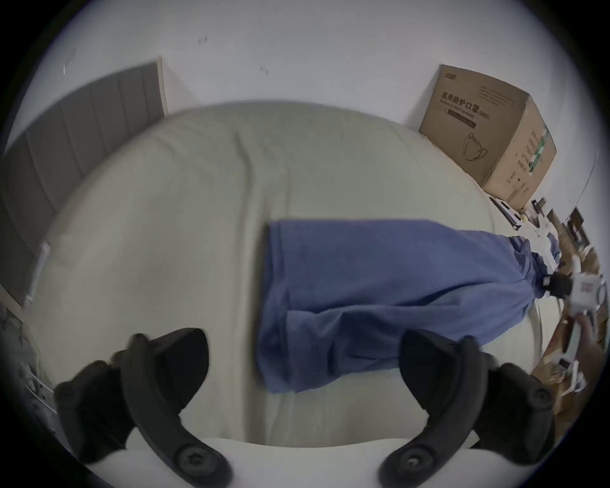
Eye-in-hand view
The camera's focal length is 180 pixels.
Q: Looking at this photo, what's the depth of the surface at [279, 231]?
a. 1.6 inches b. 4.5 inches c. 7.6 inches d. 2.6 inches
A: c
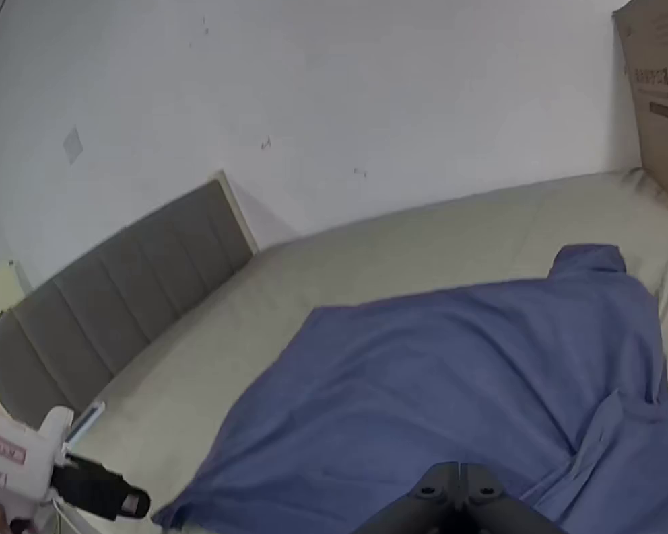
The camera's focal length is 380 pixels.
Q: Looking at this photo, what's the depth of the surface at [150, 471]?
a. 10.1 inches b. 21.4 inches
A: b
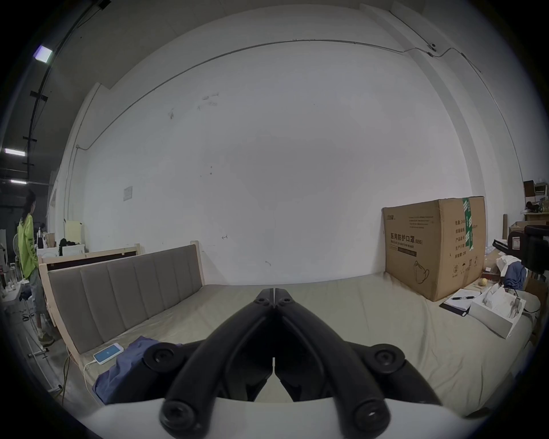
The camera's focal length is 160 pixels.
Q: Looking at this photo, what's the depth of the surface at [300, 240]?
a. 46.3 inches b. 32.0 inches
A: a
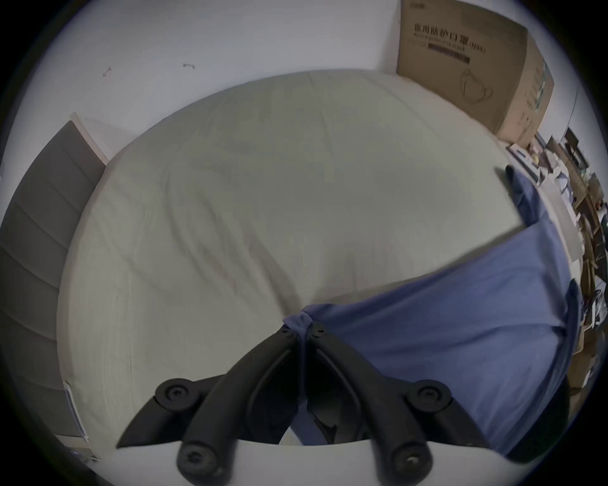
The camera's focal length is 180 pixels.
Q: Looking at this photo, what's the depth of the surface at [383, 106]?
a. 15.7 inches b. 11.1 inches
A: b
